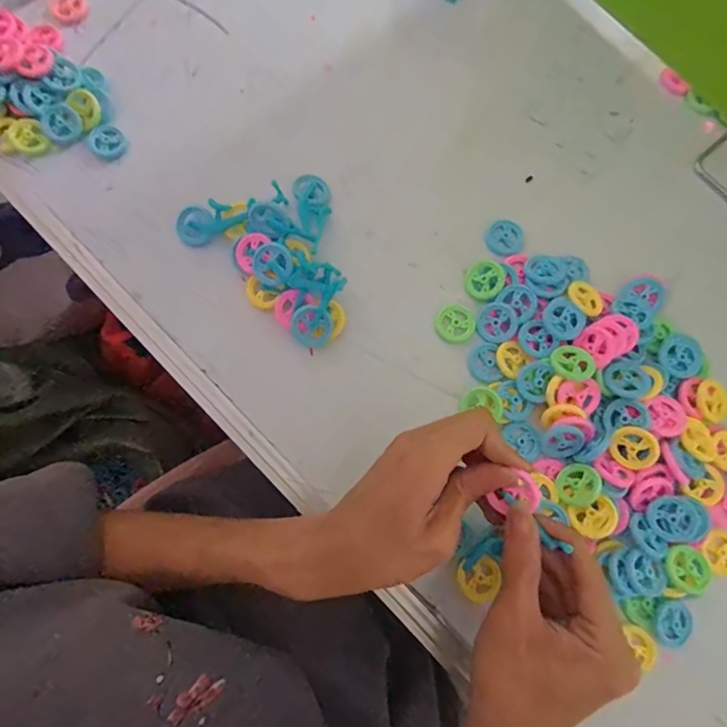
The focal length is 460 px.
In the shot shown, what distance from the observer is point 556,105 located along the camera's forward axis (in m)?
0.387

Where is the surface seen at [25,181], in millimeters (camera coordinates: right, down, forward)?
(-265, -142, 366)

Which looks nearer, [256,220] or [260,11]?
[256,220]

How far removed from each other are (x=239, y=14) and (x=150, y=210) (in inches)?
7.65

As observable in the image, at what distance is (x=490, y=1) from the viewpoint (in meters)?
0.406

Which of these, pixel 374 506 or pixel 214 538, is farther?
pixel 214 538

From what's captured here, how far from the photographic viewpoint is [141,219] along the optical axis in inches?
14.48

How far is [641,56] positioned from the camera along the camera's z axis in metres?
0.398

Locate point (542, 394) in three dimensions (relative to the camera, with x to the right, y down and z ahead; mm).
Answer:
(127, 22, 319)

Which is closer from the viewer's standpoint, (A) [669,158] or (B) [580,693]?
(B) [580,693]

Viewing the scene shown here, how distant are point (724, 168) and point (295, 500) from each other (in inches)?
17.35

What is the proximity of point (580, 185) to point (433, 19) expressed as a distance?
0.641 ft

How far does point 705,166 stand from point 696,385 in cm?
19.7

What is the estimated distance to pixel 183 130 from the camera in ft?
1.245

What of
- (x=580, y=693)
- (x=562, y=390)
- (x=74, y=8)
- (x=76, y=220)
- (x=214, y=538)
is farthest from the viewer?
(x=74, y=8)

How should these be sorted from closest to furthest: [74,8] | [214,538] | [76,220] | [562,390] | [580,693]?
[580,693]
[214,538]
[562,390]
[76,220]
[74,8]

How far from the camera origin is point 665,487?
0.303 m

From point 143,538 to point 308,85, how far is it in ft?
1.211

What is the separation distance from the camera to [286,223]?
0.336m

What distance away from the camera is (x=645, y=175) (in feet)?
1.247

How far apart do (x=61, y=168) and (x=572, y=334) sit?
1.370 feet

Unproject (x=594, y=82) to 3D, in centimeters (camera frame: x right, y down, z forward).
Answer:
(20.1, -24.3, 39.3)

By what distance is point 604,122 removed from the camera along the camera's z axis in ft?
1.264
